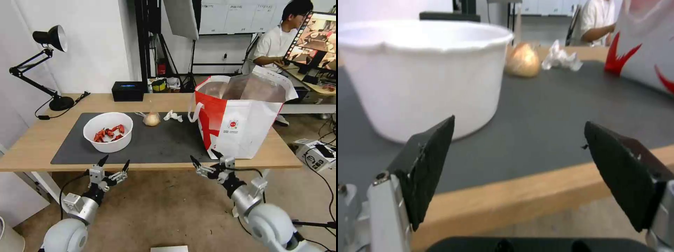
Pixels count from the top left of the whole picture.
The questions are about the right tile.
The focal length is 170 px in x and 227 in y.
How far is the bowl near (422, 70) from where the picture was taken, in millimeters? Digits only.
159
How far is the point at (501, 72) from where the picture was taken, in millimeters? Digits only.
238
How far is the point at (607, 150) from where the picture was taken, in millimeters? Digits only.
100
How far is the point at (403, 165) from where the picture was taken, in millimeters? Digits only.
78
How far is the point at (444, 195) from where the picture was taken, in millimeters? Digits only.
158
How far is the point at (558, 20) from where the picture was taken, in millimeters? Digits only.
2939
